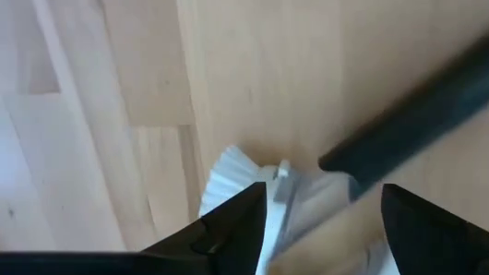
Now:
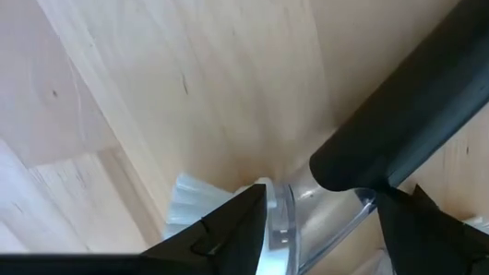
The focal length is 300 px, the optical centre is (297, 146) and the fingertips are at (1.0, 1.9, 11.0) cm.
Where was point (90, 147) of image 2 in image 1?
[175, 122]
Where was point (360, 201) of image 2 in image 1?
[350, 192]
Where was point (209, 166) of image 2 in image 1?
[250, 148]
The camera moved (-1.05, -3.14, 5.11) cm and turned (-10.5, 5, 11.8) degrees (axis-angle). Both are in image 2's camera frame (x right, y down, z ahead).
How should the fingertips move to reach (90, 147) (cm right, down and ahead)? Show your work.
Match in image 1: (175, 122)
Lens distortion: small
Corrected for the turn = (175, 122) rotated by (10.5, -5, -11.8) degrees = (131, 94)
Shift in y = 94 - 147 = -53 px
Pixels from centre = 94 - 146 = -52 px
Depth = (focal length · move down - pixels from centre · move ahead) / shift = (300 · (-3.14) - (-52) · 5.11) / (-53) = (-942 - (-265.72)) / (-53) = -676.28 / (-53) = 12.8 cm
Right of the camera = (x - centre x) · depth / focal length = (90 - 297) · 12.8 / 300 = -8.8 cm
Down from the camera = (y - centre y) · depth / focal length = (147 - 146) · 12.8 / 300 = 0.0 cm
Offset = (right, down, depth) - fingertips = (-8.8, 0.0, 12.8) - (1.0, 1.9, 11.0) = (-9.8, -1.9, 1.8) cm
Is that point where the fingertips would close? no
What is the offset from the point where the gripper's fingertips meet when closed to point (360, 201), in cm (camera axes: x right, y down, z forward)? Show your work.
Match in image 1: (350, 192)
Lens distortion: small
Corrected for the turn = (350, 192) rotated by (10.5, -5, -11.8) degrees = (326, 128)
Shift in y = 128 - 201 = -73 px
Pixels from centre = 128 - 146 = -18 px
Depth = (focal length · move down - pixels from centre · move ahead) / shift = (300 · (-3.14) - (-18) · 5.11) / (-73) = (-942 - (-91.98)) / (-73) = -850.02 / (-73) = 11.6 cm
Right of the camera = (x - centre x) · depth / focal length = (360 - 297) · 11.6 / 300 = 2.4 cm
Down from the camera = (y - centre y) · depth / focal length = (201 - 146) · 11.6 / 300 = 2.1 cm
Offset = (right, down, depth) - fingertips = (2.4, 2.1, 11.6) - (1.0, 1.9, 11.0) = (1.4, 0.2, 0.6) cm
Is that point where the fingertips would close? maybe
